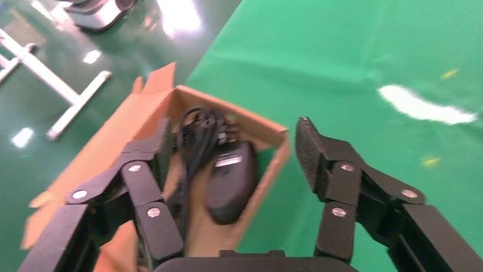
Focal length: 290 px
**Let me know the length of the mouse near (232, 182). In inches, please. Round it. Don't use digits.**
Four inches

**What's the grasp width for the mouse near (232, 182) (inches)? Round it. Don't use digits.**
Two inches

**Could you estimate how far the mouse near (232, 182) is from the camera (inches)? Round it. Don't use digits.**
Thirteen inches

